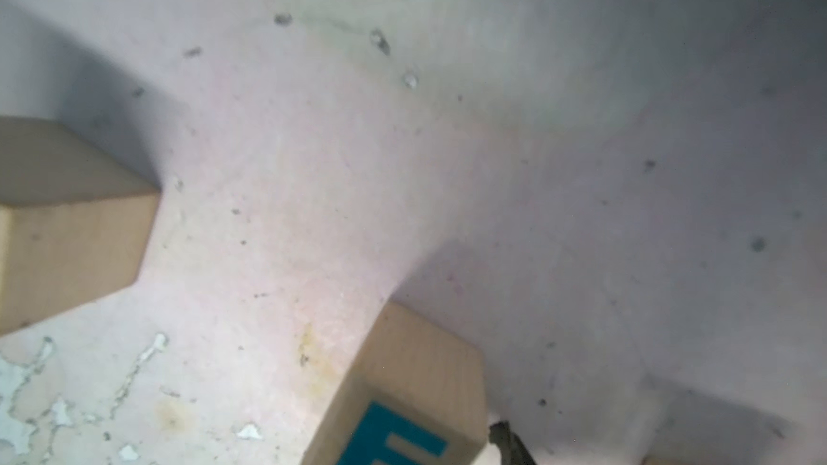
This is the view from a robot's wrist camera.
Own-frame vertical fingertip shift toward the wooden block located at 400,437 ... Up
L/R of the blue letter w.r.t. gripper ... Left
